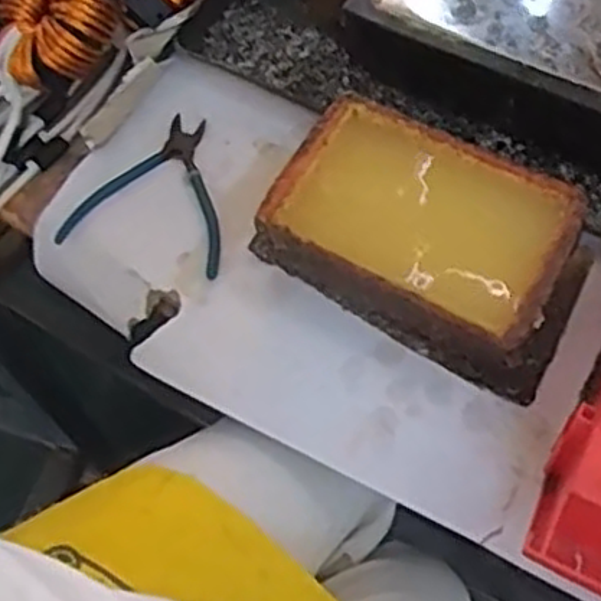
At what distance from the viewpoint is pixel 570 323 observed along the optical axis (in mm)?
637

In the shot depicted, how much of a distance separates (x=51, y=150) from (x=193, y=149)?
13.2 centimetres

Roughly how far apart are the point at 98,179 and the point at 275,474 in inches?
10.56

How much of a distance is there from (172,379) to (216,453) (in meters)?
0.062

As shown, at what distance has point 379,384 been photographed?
63.6 centimetres

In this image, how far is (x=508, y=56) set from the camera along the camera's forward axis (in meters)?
0.654

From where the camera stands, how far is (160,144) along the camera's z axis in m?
0.734

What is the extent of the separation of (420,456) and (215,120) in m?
0.320

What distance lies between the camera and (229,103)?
29.16 inches

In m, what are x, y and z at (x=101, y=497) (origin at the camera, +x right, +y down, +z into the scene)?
(-0.133, 0.129, 0.644)

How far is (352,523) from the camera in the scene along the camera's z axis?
2.272 feet

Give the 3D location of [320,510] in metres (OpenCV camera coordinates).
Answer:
(0.015, 0.146, 0.672)

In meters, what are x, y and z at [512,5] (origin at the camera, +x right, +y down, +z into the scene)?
(0.168, -0.233, 0.675)

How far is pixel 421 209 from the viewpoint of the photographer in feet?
2.068

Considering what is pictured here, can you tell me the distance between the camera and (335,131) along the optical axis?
0.659 meters

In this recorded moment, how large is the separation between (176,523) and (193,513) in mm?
13

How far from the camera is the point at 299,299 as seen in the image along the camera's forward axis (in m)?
0.673

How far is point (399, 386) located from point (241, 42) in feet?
1.136
